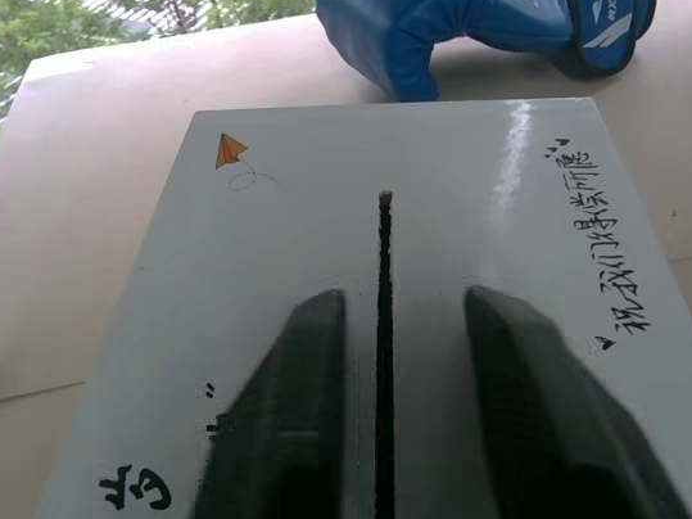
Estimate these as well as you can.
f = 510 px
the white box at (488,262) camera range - 12 cm
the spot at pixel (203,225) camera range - 14 cm
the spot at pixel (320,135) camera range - 16 cm
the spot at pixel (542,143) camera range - 15 cm
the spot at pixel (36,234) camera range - 31 cm
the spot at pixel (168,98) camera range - 41 cm
